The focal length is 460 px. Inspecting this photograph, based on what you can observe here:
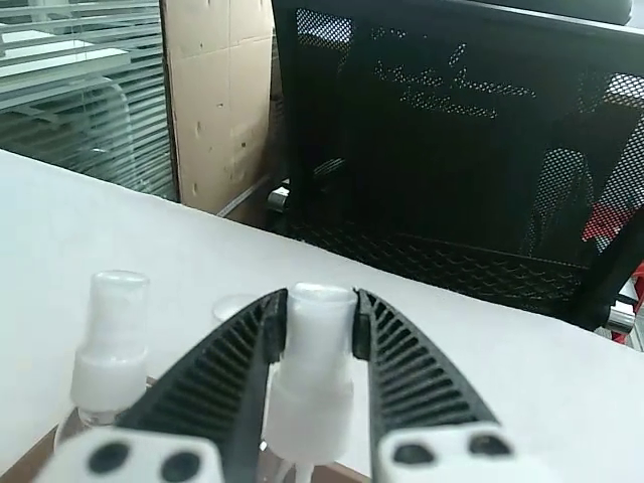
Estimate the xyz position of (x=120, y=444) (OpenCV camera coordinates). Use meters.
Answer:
(-0.032, 0.034, 0.075)

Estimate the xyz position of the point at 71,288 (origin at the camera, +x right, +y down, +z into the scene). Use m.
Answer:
(-0.183, 0.039, 0.343)

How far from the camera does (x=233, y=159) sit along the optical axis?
135.4 centimetres

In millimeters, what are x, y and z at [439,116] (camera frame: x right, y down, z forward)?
(131, -128, 491)

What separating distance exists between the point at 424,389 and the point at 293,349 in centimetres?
4.9

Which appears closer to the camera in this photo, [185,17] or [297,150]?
[297,150]

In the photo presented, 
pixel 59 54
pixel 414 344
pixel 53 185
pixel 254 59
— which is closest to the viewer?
pixel 414 344

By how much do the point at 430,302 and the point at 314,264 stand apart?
0.102 metres

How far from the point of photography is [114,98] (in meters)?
1.014

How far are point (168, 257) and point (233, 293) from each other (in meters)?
0.071

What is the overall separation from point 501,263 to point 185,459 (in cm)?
53.9

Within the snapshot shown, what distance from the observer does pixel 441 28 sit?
1.422 ft

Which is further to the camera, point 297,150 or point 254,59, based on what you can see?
point 254,59

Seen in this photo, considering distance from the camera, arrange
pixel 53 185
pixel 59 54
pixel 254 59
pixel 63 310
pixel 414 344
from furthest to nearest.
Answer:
pixel 254 59
pixel 59 54
pixel 53 185
pixel 63 310
pixel 414 344

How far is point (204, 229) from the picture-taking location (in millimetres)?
423

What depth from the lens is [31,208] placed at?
0.422 m

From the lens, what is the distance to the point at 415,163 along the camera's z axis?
20.76 inches

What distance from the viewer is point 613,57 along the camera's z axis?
0.401 meters

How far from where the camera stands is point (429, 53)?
0.457 metres

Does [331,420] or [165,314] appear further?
[165,314]

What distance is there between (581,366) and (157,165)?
1082 mm

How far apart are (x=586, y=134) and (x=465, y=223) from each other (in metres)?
0.155

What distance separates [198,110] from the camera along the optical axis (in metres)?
1.127
